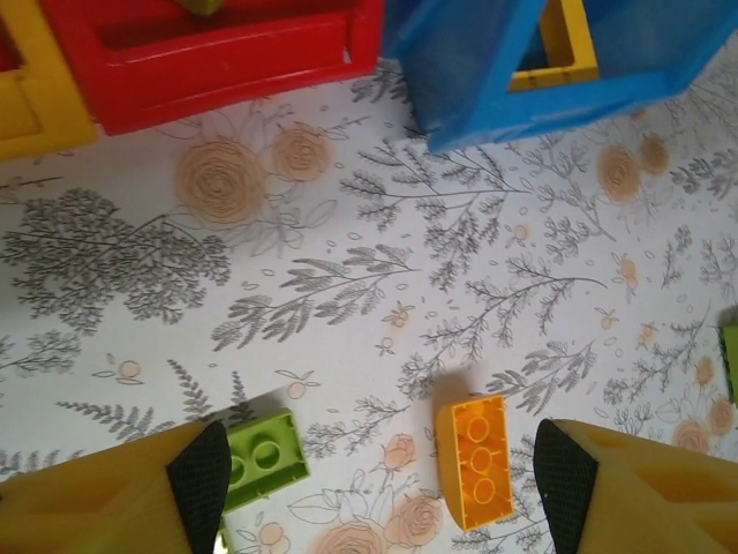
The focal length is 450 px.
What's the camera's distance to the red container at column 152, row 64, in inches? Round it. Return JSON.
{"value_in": 6}

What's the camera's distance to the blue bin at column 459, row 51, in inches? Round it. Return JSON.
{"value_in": 7}

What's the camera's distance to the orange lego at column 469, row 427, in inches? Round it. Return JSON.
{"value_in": 9}

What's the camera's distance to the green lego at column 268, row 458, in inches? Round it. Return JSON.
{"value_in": 8}

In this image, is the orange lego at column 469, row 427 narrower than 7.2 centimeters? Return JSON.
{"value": true}

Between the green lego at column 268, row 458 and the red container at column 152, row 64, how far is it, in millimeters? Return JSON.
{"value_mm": 166}

